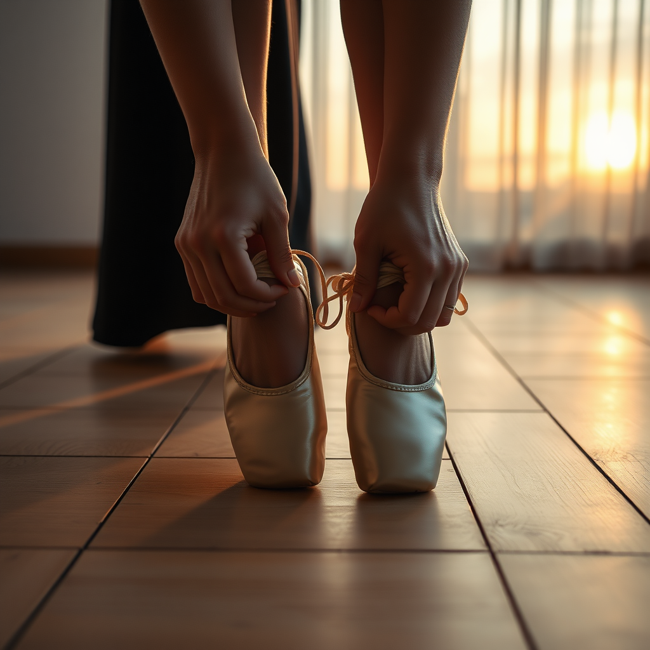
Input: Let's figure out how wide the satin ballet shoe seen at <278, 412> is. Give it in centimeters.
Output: 8.0 centimeters
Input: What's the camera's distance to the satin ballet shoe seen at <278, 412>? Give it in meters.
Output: 0.839 meters
